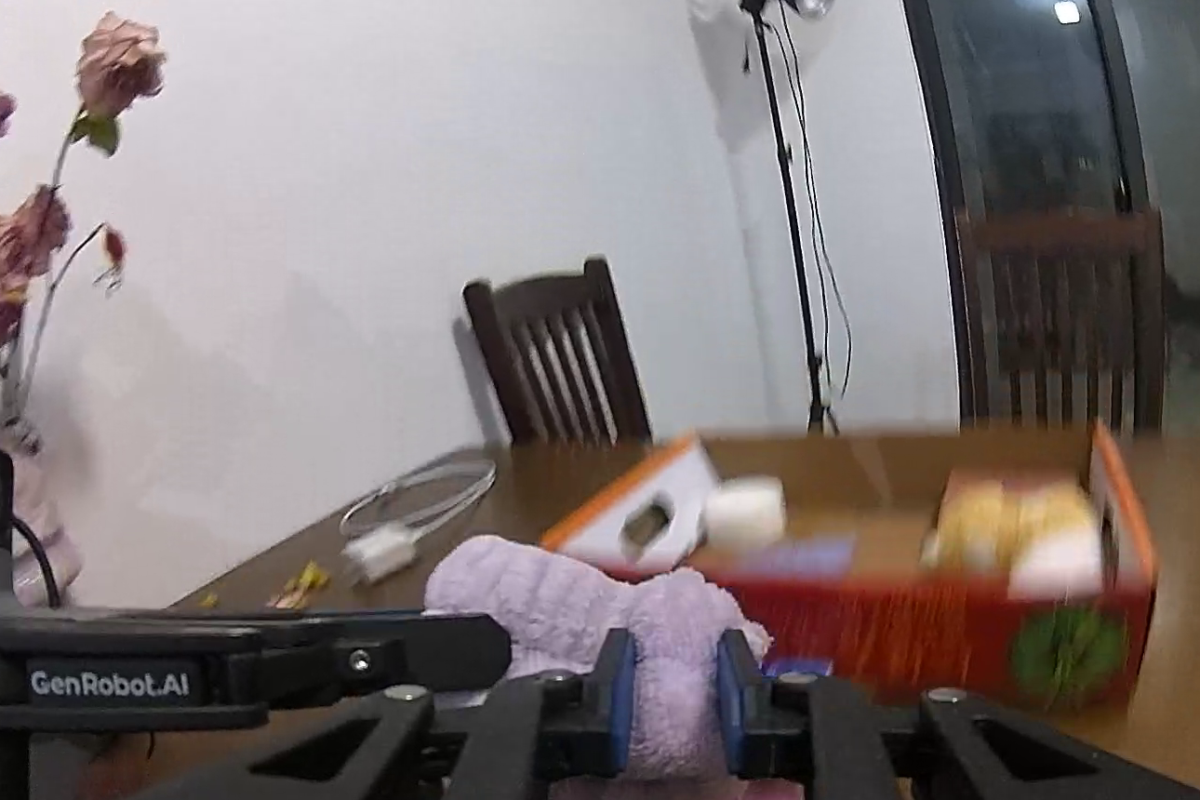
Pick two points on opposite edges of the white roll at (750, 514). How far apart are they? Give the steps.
Physical size ≈ 6.5 cm
Edge pixels: (700, 520), (786, 511)
Apparent size = sqrt((786 - 700)^2 + (520 - 511)^2) = 86 px
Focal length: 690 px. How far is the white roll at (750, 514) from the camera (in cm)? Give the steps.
Depth = focal length * physical size / apparent size = 690 * 6.5 / 86 = 52.2 cm
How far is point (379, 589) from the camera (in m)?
0.551
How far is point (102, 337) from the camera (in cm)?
50.7
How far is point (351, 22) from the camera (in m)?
0.730
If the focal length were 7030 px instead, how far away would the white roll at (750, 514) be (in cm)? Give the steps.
Depth = focal length * physical size / apparent size = 7030 * 6.5 / 86 = 531.3 cm
